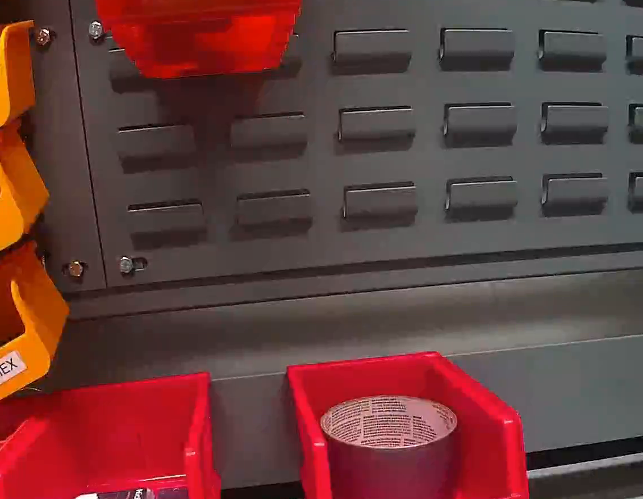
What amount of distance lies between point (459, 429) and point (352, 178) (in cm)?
18.2

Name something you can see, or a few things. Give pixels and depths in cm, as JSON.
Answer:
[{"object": "dark grey slotted wall", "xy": [456, 66], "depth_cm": 39.8}, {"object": "red bin", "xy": [406, 459], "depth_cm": 28.2}]

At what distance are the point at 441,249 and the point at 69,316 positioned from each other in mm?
269

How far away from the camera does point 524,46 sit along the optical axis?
405 millimetres

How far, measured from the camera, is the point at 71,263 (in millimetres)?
367

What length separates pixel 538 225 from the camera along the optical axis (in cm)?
41.5

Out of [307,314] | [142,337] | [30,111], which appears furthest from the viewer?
[307,314]

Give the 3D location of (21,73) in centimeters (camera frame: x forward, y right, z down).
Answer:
(31.5, -17.1, -10.7)

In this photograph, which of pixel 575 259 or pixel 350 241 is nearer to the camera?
pixel 350 241

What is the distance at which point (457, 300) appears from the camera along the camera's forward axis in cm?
44.3

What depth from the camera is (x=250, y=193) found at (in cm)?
38.3

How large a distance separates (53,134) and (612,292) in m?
0.445

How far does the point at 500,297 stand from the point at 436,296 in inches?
2.08

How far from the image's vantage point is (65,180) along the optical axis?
36.3cm

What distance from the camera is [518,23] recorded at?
403 mm

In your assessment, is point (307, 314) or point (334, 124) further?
point (307, 314)

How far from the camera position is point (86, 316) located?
375mm

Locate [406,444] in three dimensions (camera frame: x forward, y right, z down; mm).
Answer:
(284, 48, 101)
